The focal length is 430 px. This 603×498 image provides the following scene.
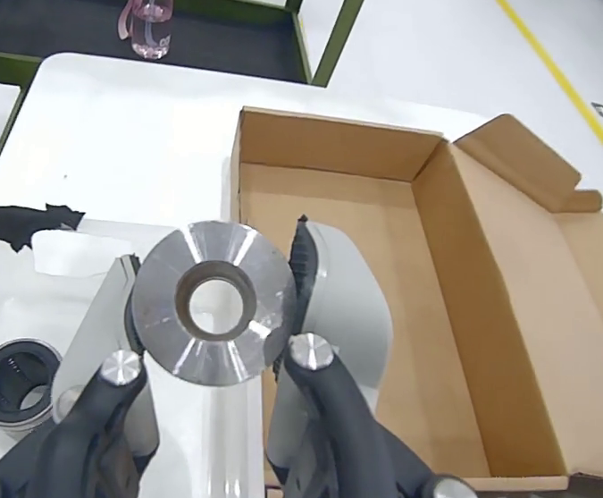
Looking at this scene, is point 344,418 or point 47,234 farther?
point 47,234

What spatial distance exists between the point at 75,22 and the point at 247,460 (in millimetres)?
942

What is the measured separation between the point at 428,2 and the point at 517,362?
2.538 meters

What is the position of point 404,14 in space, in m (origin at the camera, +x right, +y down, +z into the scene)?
(0.504, -1.170, 2.213)

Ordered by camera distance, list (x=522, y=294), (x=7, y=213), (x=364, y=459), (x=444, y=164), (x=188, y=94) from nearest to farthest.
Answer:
(x=364, y=459) → (x=7, y=213) → (x=522, y=294) → (x=444, y=164) → (x=188, y=94)

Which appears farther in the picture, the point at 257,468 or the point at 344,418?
the point at 257,468

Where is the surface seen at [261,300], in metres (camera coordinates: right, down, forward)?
(-0.011, 0.013, 0.109)

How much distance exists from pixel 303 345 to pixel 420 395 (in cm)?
30.4

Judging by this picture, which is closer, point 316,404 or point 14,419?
point 316,404

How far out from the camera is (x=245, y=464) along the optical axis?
21.5cm

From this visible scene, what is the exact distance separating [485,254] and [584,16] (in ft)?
11.396

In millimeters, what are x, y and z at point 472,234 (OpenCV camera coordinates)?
(150, -13, 406)

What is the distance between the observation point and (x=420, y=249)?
0.454m

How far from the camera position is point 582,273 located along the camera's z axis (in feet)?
1.706

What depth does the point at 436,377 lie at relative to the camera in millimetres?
377

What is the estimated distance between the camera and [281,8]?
97.9 centimetres

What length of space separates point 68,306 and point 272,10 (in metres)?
0.886

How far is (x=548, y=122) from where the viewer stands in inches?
77.22

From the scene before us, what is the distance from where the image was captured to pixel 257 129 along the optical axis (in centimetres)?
42.2

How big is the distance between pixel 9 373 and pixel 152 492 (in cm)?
12.4

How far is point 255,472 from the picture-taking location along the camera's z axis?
208 millimetres

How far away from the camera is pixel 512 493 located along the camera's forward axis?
0.894ft

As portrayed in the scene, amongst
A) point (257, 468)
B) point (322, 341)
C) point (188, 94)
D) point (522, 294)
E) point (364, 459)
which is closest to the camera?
point (364, 459)
